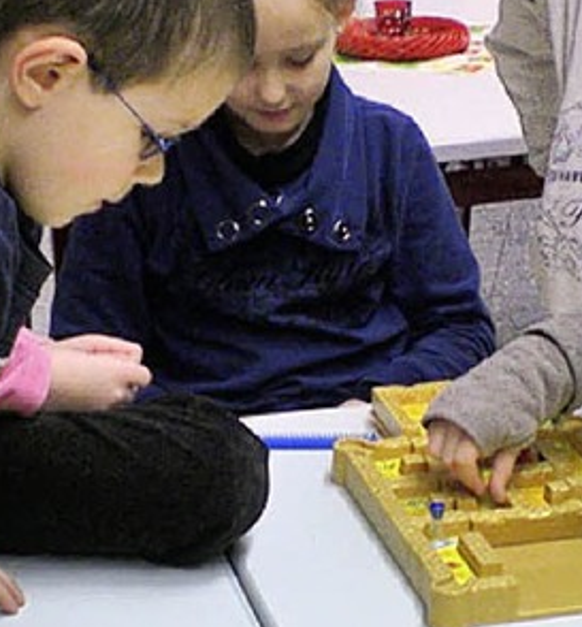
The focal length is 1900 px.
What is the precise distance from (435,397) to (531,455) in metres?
0.09

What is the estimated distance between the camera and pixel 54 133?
3.87 ft

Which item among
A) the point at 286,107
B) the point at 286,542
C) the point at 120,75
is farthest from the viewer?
the point at 286,107

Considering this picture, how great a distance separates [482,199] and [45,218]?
1.60 m

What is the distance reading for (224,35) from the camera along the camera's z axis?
122 cm

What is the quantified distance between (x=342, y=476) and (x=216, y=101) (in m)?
0.40

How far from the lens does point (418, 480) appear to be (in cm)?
148

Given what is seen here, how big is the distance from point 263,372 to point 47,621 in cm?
64

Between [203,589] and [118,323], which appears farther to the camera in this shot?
[118,323]

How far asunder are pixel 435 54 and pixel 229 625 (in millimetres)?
1616

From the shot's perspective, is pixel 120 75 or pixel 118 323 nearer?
pixel 120 75

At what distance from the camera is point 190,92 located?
121 centimetres

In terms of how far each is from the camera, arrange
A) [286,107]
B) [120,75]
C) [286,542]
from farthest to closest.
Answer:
[286,107]
[286,542]
[120,75]

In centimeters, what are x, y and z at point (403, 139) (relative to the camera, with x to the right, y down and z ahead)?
(12, -18, 200)

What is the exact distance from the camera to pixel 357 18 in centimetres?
301

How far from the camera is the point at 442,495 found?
1.46 m

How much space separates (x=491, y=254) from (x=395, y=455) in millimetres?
2635

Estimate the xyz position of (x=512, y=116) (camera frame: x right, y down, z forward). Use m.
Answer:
(0.29, -0.26, 2.47)

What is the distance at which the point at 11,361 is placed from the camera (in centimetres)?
147

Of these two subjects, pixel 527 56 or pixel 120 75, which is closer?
pixel 120 75

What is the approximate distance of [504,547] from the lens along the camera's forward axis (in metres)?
1.41

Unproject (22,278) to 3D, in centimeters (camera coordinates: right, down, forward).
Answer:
(-17, -2, 124)

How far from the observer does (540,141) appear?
6.56 feet
